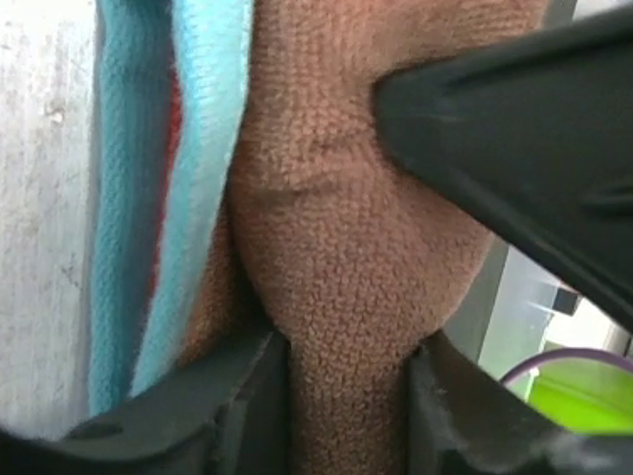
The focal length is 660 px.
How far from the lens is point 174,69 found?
10.3 centimetres

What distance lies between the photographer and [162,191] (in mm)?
108

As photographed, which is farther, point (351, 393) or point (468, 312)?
point (468, 312)

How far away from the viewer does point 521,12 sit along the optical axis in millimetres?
99

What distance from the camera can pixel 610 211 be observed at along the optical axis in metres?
0.09

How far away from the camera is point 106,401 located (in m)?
0.11

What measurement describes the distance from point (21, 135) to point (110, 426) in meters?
0.04

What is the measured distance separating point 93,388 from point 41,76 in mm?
52

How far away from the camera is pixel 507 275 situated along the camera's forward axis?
431 millimetres

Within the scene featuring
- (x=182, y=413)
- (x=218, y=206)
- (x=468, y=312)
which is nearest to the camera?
(x=182, y=413)

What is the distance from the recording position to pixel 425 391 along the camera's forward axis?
89 millimetres

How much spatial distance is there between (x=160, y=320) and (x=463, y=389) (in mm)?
47

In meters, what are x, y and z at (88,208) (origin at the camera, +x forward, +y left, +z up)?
(0.101, 0.034, 0.004)

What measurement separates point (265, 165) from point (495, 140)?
0.115ft

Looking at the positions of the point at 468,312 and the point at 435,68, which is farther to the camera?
the point at 468,312

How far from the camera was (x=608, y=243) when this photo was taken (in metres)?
0.09

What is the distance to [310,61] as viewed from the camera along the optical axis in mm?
99

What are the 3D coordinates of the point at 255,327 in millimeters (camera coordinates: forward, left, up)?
(118, 11, -16)

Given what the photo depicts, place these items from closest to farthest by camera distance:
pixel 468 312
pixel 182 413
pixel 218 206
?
1. pixel 182 413
2. pixel 218 206
3. pixel 468 312

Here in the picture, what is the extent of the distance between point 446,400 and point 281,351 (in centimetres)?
3.3

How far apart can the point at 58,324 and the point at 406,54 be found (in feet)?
0.22

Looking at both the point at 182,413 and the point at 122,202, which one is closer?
the point at 182,413

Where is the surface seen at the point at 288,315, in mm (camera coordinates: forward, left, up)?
(111, 4, -13)
